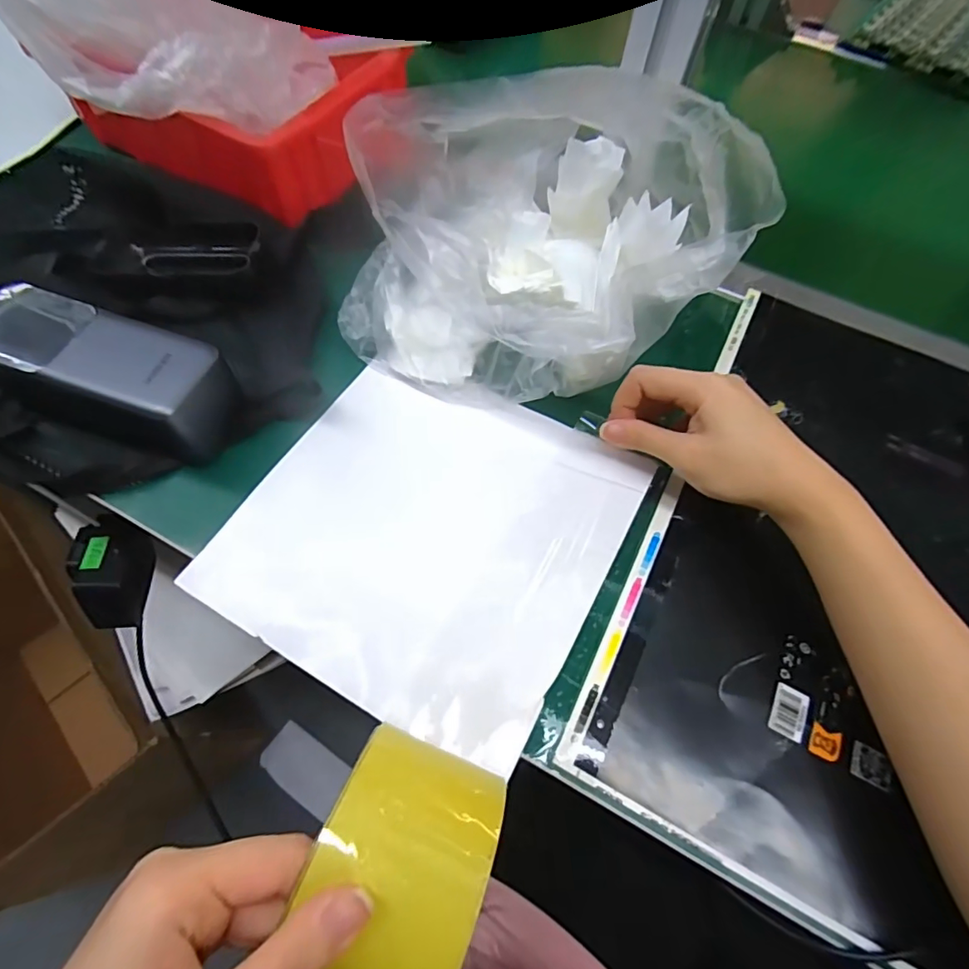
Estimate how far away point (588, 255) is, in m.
0.237
